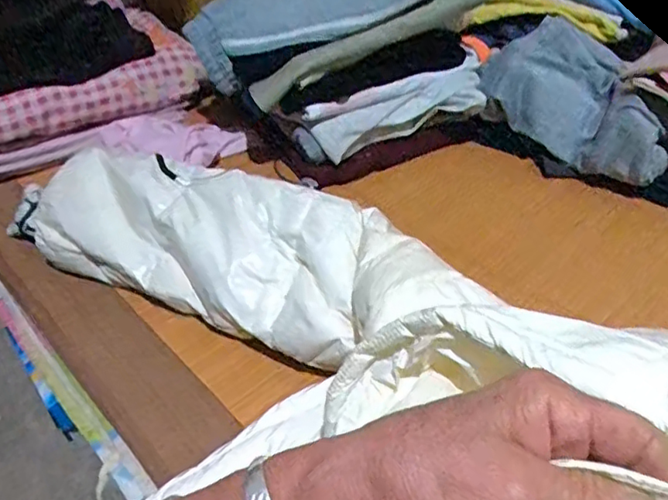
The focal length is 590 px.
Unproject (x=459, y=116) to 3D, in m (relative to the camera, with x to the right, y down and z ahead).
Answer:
(0.149, -0.159, 0.704)

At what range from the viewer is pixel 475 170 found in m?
0.702

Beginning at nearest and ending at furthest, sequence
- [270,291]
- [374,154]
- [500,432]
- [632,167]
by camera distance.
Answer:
1. [500,432]
2. [270,291]
3. [632,167]
4. [374,154]

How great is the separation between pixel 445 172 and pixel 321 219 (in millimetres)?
256

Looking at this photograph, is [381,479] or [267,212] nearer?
[381,479]

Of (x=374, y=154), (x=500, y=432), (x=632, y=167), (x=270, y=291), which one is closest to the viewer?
(x=500, y=432)

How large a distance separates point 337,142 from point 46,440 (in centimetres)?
62.0

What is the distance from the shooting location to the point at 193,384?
0.518 meters

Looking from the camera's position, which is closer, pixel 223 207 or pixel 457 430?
pixel 457 430

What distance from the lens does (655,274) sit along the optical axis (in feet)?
1.882

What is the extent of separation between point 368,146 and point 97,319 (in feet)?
1.132

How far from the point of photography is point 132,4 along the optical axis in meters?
0.964

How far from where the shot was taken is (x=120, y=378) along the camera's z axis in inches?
20.58

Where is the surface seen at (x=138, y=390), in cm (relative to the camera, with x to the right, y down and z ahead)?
(-16.9, 12.1, 51.7)

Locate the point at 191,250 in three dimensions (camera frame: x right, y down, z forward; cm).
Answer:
(-12.8, 0.0, 53.8)

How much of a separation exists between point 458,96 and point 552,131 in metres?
0.116

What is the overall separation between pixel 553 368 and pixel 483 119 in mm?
503

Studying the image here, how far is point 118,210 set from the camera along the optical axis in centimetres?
56.4

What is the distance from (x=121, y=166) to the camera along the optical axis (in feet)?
1.915

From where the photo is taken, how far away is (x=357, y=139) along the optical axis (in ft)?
2.240

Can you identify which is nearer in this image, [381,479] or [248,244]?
[381,479]

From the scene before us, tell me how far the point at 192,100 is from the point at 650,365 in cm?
73.4

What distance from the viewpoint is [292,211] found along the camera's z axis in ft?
1.680
